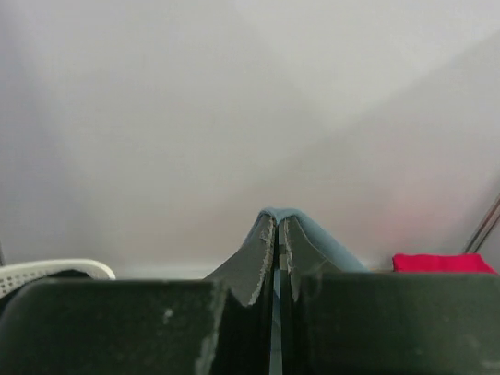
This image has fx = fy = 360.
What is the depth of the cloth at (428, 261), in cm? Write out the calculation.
Physical size ≈ 24.7 cm
Edge pixels: (393, 261), (486, 263)
Size in pixels = sqrt((486 - 393)^2 + (263 - 261)^2) = 93 px
Depth = focal length * physical size / size in pixels = 360 * 24.7 / 93 = 95.6 cm
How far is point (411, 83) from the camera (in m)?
0.725
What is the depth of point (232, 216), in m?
0.804
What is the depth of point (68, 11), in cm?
51.7
